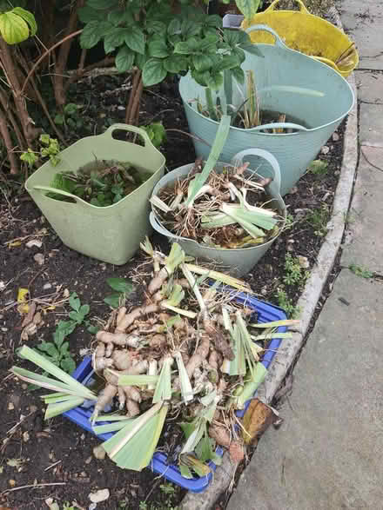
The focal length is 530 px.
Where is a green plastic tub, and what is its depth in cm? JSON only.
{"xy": [93, 220], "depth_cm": 142.2}
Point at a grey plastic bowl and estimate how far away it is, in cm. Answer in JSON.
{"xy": [223, 255], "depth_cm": 142.2}
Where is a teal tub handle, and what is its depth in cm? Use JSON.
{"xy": [279, 126], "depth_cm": 142.0}
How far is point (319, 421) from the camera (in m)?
1.458
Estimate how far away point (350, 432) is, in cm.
144.2
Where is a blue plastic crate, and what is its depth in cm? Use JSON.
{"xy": [161, 458], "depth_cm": 122.9}
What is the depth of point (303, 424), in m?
1.451
